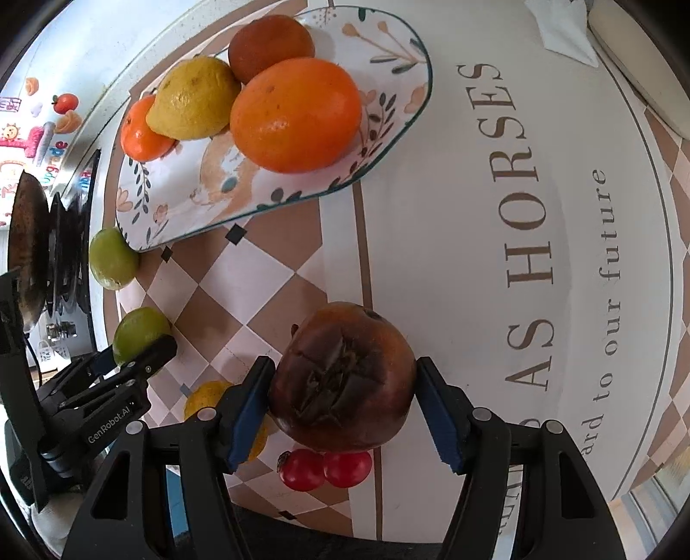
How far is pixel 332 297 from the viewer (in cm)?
14.8

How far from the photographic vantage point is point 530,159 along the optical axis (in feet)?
0.35

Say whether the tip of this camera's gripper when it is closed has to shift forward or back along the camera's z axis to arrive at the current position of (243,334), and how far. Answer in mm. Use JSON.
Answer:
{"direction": "forward", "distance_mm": 40}

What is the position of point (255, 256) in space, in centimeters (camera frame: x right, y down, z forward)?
(-5.6, -2.3, 16.2)

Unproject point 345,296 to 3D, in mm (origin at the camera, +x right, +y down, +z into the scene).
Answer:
(1, 2, 145)

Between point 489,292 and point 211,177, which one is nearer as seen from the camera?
point 489,292

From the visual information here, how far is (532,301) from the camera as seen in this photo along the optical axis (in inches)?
4.50

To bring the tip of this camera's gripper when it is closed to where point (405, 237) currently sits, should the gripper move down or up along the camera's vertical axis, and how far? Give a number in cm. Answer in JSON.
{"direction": "up", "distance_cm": 6.5}

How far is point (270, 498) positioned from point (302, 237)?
22.4 centimetres

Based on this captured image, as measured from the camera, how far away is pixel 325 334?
0.297 ft

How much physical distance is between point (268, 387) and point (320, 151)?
0.10m

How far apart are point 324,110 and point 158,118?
12.0cm

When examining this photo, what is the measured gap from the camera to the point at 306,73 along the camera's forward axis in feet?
0.28

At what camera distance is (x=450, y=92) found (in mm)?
116

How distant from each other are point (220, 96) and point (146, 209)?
0.434 ft

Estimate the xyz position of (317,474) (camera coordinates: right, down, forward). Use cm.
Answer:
(-1.7, 11.6, 14.1)

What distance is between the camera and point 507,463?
0.05m

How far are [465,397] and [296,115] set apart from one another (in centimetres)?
12.5

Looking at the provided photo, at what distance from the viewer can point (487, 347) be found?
0.406 feet

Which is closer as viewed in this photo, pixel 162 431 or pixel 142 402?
pixel 162 431

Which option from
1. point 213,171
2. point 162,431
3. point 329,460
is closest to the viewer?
point 162,431

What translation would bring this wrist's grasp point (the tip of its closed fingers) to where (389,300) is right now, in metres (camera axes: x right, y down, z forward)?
(0.023, -0.032, 0.009)

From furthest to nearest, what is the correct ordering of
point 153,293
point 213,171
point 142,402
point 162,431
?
point 153,293
point 213,171
point 142,402
point 162,431

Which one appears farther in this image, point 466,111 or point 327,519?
point 327,519

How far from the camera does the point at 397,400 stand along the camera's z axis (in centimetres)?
8.8

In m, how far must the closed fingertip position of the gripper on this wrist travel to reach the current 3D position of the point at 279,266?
0.07

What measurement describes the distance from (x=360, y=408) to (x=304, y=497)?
6.30 inches
